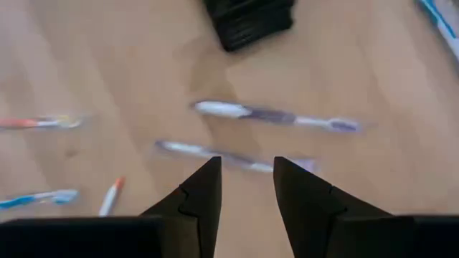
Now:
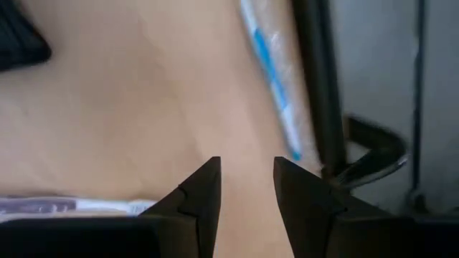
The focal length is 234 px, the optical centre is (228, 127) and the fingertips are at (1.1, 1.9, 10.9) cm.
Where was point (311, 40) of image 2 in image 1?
out of view
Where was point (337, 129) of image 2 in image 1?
out of view
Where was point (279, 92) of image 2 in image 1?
[446, 28]
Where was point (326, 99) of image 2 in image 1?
out of view
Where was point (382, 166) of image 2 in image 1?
out of view
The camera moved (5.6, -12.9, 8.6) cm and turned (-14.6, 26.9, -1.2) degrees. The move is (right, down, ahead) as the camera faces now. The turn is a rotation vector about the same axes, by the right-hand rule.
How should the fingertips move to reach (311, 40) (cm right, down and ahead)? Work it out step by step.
Same point in image 1: out of view, so can't triangulate
Estimated depth ≈ 16.6 cm
Right of the camera = (x − centre x) × depth / focal length = (311 − 228) × 16.6 / 234 = 5.9 cm
Down from the camera = (y − centre y) × depth / focal length = (40 − 127) × 16.6 / 234 = -6.2 cm
From the fingertips = (right, down, depth) − fingertips = (5.9, -6.2, 16.6) − (1.1, 1.9, 10.9) = (4.8, -8.1, 5.7) cm
Between the fingers? no
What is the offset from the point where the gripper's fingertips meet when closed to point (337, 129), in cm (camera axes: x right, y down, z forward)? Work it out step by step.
Same point in image 1: out of view, so can't triangulate
Estimated depth ≈ 19.8 cm
Right of the camera = (x − centre x) × depth / focal length = (337 − 228) × 19.8 / 234 = 9.2 cm
Down from the camera = (y − centre y) × depth / focal length = (129 − 127) × 19.8 / 234 = 0.2 cm
From the fingertips = (right, down, depth) − fingertips = (9.2, 0.2, 19.8) − (1.1, 1.9, 10.9) = (8.1, -1.7, 8.9) cm
Between the fingers? no
